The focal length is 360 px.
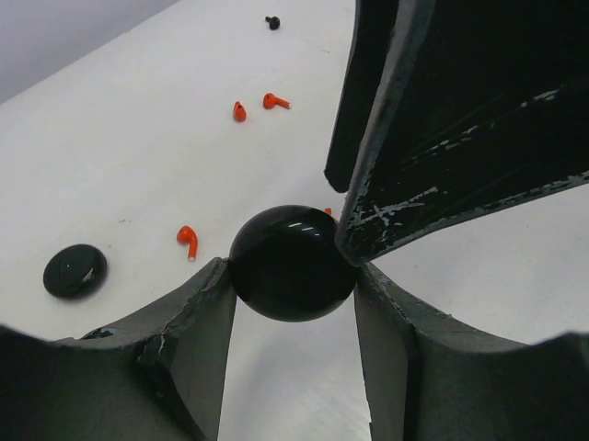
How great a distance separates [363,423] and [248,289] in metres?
0.157

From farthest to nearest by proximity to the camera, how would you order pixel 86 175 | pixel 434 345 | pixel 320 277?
pixel 86 175
pixel 320 277
pixel 434 345

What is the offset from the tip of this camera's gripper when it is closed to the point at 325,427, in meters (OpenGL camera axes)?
(0.020, -0.113, -0.081)

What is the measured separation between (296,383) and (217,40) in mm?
453

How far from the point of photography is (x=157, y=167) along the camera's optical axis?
14.64 inches

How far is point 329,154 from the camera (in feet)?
0.530

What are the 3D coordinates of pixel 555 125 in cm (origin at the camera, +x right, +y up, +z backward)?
(6.4, 2.4, -8.7)

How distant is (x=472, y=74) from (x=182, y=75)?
0.444 meters

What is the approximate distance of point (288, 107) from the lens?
402mm

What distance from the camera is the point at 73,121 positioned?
1.399ft

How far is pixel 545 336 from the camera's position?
24.9 centimetres

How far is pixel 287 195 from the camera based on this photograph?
1.106 feet

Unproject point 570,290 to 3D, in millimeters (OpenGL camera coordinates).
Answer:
(205, -50, -265)

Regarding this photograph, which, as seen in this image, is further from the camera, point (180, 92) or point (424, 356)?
point (180, 92)

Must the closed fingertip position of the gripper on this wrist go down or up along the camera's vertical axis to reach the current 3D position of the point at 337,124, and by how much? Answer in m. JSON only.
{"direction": "up", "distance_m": 0.061}

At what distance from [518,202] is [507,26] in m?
0.043

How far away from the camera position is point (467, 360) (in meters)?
0.048

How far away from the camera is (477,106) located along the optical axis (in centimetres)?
8.8

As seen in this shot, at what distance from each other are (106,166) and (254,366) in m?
0.266

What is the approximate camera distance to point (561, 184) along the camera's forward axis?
8.9cm

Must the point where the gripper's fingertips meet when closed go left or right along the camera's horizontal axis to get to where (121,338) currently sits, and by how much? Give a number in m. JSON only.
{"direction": "left", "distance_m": 0.033}

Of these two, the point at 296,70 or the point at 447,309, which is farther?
the point at 296,70

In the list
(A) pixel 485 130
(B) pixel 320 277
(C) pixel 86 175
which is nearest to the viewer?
(A) pixel 485 130

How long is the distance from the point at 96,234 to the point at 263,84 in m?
0.252

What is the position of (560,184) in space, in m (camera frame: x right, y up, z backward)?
(0.066, 0.010, -0.089)

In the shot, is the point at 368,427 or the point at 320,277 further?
the point at 368,427

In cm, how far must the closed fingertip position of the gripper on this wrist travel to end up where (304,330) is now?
13.2
